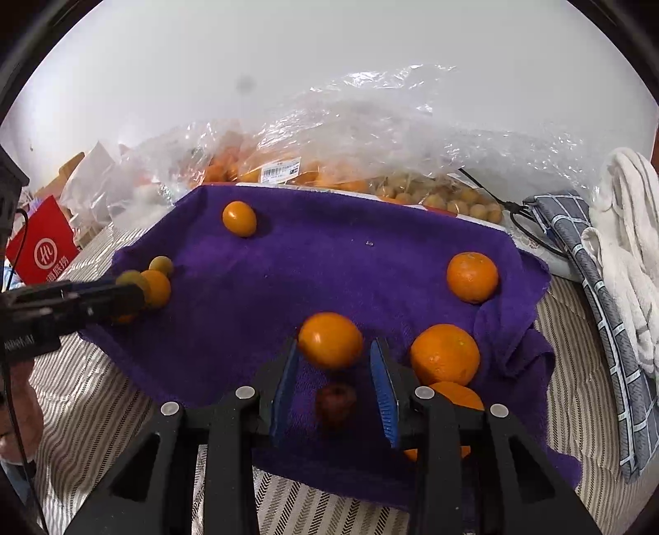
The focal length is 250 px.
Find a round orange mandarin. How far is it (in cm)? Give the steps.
Position in the image: (330, 339)
Endpoints: (309, 317), (351, 364)
Size in the image = √((351 - 309)² + (364 - 317)²) = 63 px
Actual size ≈ 3.0 cm
Depth = focal length × actual size / size in the image = 250 × 3.0 / 63 = 11.9 cm
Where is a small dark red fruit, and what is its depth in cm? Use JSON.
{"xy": [336, 401], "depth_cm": 11.0}
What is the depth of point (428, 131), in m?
0.23
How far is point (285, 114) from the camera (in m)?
0.29
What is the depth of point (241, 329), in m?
0.16
